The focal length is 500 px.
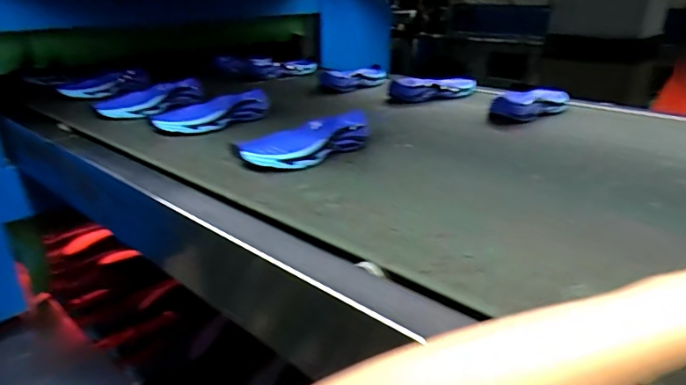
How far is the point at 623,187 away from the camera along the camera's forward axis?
0.552m

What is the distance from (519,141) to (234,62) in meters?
0.750

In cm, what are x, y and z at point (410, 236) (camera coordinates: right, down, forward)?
(6.1, 3.9, 44.9)

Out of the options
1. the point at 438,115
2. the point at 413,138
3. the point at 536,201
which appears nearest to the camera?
the point at 536,201

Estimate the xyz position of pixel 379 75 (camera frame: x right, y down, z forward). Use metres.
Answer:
(0.081, -0.260, 1.098)

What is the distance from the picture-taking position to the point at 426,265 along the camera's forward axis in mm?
409

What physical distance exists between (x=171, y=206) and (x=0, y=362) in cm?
50.0

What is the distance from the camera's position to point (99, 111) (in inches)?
30.65

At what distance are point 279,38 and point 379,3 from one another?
30.8 cm

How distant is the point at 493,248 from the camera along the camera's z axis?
1.422 feet

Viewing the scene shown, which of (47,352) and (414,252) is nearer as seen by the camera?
(414,252)

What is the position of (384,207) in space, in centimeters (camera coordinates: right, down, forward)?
(4.3, 1.6, 50.5)

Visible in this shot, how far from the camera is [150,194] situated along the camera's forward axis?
0.569 meters

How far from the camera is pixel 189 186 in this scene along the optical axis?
22.64 inches

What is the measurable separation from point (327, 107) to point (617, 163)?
0.497 metres

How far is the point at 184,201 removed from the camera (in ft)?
1.845

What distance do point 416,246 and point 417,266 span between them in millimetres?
30

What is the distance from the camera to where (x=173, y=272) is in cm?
113.4

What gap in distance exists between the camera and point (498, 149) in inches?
26.97

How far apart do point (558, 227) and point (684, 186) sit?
0.662 feet

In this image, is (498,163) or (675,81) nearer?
(498,163)

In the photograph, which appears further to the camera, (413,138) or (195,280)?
(195,280)

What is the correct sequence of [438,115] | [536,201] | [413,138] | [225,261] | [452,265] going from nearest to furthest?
[452,265]
[536,201]
[413,138]
[438,115]
[225,261]
